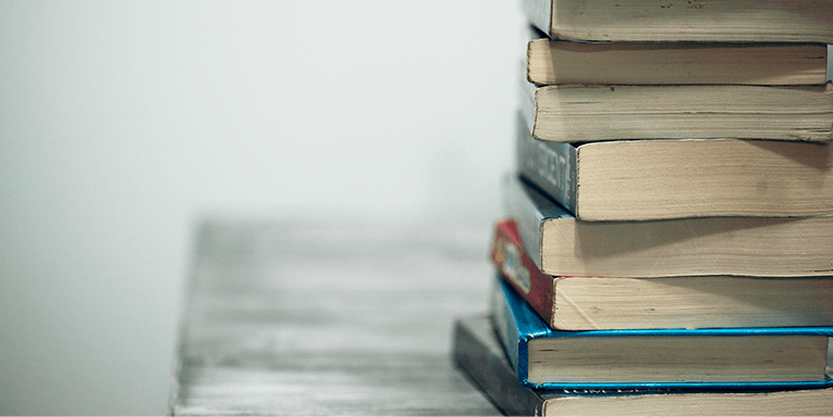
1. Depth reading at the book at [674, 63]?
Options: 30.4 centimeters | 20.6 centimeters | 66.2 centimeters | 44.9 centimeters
44.9 centimeters
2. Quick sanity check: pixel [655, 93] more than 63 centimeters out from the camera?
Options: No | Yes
No
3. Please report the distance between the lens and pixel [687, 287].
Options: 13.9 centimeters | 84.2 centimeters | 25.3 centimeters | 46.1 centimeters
46.1 centimeters
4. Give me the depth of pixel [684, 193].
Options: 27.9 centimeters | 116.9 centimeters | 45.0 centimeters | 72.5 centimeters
45.0 centimeters
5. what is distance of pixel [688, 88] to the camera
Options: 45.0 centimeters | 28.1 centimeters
45.0 centimeters
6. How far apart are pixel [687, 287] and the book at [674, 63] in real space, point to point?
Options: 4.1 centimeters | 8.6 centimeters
8.6 centimeters
